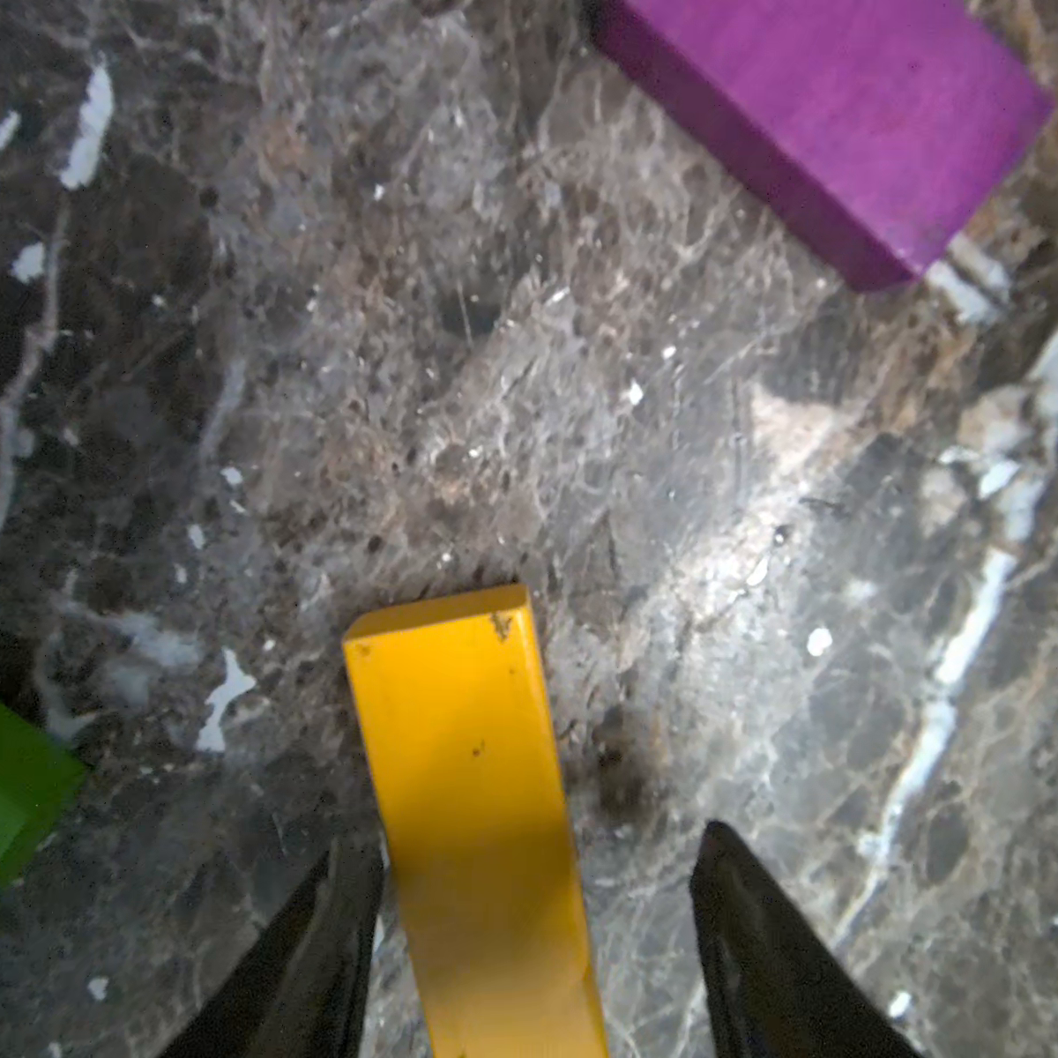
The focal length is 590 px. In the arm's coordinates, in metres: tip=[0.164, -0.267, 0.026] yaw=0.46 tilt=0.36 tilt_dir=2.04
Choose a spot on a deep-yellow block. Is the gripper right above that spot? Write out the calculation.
Deep-yellow block: pixel (474, 779)
Where the gripper would land: (526, 849)
Error right in the image ≈ -0.008 m
Error up in the image ≈ 0.012 m
Image right, in the arm's axes = (cos(yaw), sin(yaw)) = (cos(0.46), sin(0.46)) = (0.896, 0.444)
Image up, in the arm's axes = (-sin(yaw), cos(yaw)) = (-0.444, 0.896)
Move = error right × image right + error up × image up = -0.008 × (0.896, 0.444) + 0.012 × (-0.444, 0.896) = (-0.012, 0.007) m
Goal = tip + move = (0.164, -0.267) + (-0.012, 0.007) = (0.152, -0.260) m
Length of the move = √((-0.012)² + 0.007²) = 0.014 m
Lined up (within 0.02 m)? 0.014 < 0.02, so yes
